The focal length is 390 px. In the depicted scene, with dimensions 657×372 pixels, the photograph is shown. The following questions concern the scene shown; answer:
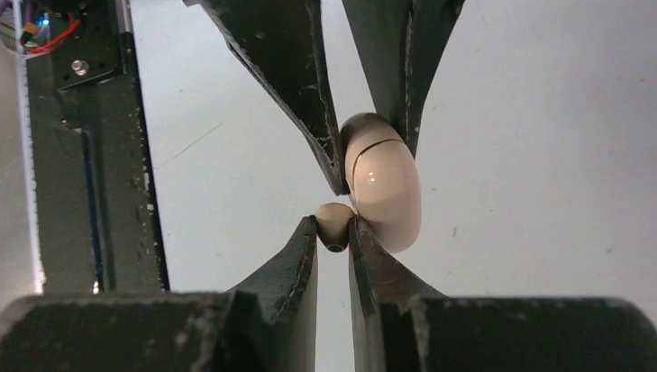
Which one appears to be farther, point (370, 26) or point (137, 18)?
point (137, 18)

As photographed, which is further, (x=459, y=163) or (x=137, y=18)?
(x=137, y=18)

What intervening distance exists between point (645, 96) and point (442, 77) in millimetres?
147

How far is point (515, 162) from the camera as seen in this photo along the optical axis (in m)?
0.29

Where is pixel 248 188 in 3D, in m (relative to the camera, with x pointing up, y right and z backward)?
(-0.002, -0.068, -0.332)

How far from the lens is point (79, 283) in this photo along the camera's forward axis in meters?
0.35

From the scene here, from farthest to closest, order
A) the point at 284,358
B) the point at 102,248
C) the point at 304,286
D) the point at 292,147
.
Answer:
the point at 102,248 → the point at 292,147 → the point at 304,286 → the point at 284,358

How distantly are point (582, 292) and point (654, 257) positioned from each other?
5.4 cm

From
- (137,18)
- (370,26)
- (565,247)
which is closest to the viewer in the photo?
(370,26)

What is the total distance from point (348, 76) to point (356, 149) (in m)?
0.21

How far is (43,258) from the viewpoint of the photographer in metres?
0.36

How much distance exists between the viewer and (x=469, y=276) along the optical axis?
287 mm

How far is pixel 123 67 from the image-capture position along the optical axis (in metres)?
0.37

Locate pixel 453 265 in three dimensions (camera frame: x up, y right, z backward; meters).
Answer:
(-0.060, 0.095, -0.291)

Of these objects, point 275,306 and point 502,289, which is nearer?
point 275,306

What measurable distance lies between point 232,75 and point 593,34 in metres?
0.29

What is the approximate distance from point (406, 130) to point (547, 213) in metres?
0.20

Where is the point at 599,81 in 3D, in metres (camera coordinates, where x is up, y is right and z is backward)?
(0.079, 0.204, -0.284)

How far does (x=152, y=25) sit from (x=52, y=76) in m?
0.11

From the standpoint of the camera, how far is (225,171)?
1.111 ft

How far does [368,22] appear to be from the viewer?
0.430 feet

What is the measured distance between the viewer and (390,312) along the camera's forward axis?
0.04 meters

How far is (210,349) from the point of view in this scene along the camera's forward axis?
0.107 feet
